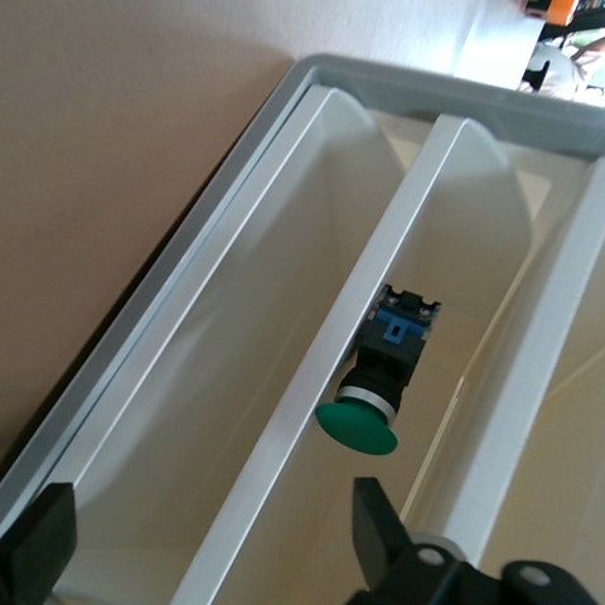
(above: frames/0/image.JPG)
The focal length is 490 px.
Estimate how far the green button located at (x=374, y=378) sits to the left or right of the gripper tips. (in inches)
right 2.4
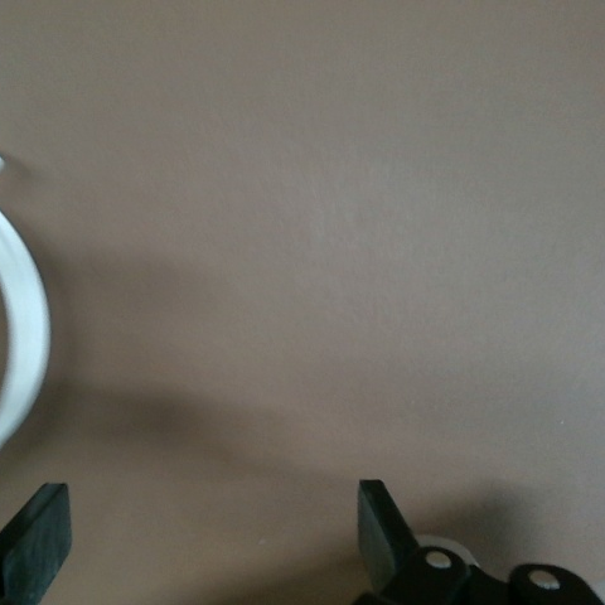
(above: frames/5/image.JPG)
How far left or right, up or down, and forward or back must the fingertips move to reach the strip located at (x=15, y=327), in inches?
left 3.5 / up 2.0 / forward 1.8
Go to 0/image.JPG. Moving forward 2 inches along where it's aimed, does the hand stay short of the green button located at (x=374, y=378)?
No.
